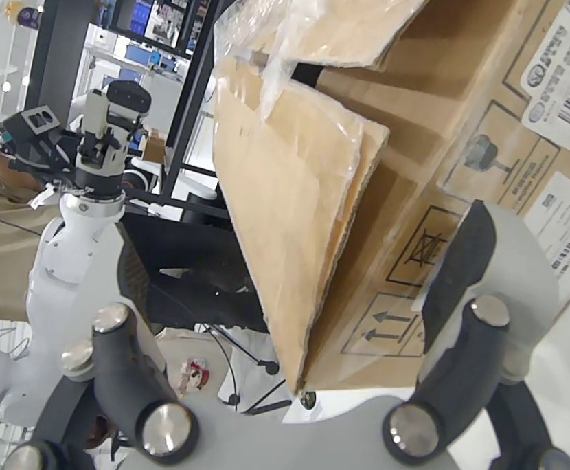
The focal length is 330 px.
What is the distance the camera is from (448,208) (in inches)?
5.04

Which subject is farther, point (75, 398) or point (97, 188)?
point (97, 188)

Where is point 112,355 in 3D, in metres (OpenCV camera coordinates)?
(-0.036, 0.026, 0.077)

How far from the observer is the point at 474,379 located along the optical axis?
0.064 m

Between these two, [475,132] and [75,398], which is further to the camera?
[475,132]

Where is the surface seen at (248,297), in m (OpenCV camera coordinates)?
(-0.112, 0.203, 1.096)

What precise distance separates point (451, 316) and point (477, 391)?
1.7 cm

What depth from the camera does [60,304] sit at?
0.513 metres

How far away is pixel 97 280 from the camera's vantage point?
0.323 ft

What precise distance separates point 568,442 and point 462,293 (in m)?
0.191

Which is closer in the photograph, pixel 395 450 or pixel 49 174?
pixel 395 450

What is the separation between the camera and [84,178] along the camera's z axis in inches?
16.95

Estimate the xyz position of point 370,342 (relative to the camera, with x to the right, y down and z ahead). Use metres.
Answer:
(0.040, 0.051, 0.160)

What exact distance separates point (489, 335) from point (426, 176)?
0.066 m

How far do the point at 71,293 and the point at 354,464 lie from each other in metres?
0.549

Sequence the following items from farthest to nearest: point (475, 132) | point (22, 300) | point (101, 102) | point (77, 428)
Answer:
1. point (22, 300)
2. point (101, 102)
3. point (475, 132)
4. point (77, 428)

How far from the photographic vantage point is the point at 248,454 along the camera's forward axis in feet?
0.206

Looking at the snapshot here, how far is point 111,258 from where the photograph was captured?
10.3 centimetres

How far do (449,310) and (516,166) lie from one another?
0.278 feet

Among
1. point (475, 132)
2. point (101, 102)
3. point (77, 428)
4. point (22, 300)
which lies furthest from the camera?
point (22, 300)

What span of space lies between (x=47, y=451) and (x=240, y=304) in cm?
101.5

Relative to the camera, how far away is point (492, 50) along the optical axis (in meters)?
0.098

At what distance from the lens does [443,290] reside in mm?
88
